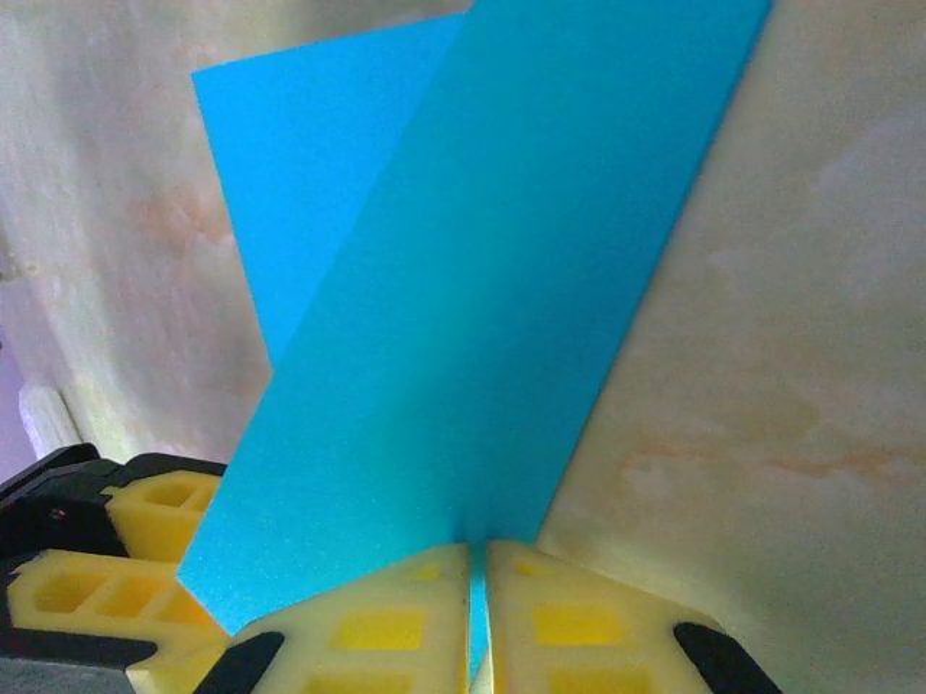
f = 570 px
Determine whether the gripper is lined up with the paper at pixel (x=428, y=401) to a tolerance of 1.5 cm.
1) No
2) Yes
1) No
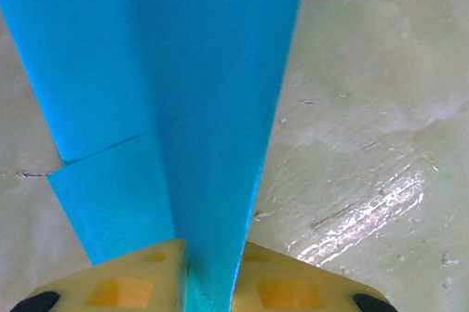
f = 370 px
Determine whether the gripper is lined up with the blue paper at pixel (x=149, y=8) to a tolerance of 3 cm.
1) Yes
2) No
2) No
